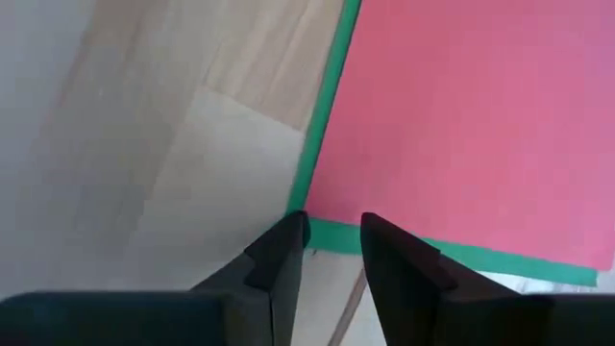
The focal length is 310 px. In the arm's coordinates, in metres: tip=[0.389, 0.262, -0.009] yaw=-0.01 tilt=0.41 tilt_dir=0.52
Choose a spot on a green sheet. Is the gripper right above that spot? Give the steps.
Green sheet: at (333, 235)
Spot straight below the gripper: (336, 226)
Gap right in the image ~ -0.001 m
Gap up in the image ~ -0.003 m
Image right, in the arm's axes = (cos(yaw), sin(yaw)) = (cos(-0.01), sin(-0.01)) = (1.000, -0.010)
Image up, in the arm's axes = (-sin(yaw), cos(yaw)) = (0.010, 1.000)
Move = gap right * image right + gap up * image up = -0.001 * (1.000, -0.010) + (-0.003) * (0.010, 1.000) = (-0.001, -0.003) m
Target = tip + move = (0.389, 0.262) + (-0.001, -0.003) = (0.388, 0.259) m
Distance to move = sqrt((-0.001)**2 + (-0.003)**2) = 0.003 m
Lined up (within 0.02 m)? 0.003 < 0.02, so yes
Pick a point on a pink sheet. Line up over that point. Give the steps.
Pink sheet: at (468, 150)
Spot straight below the gripper: (336, 226)
Gap right in the image ~ 0.060 m
Gap up in the image ~ 0.026 m
Image right, in the arm's axes = (cos(yaw), sin(yaw)) = (cos(-0.01), sin(-0.01)) = (1.000, -0.010)
Image up, in the arm's axes = (-sin(yaw), cos(yaw)) = (0.010, 1.000)
Move = gap right * image right + gap up * image up = 0.060 * (1.000, -0.010) + 0.026 * (0.010, 1.000) = (0.060, 0.025) m
Target = tip + move = (0.389, 0.262) + (0.060, 0.025) = (0.449, 0.287) m
Distance to move = sqrt(0.060**2 + 0.025**2) = 0.065 m
Already lined up (within 0.02 m)? 0.065 >= 0.02, so no
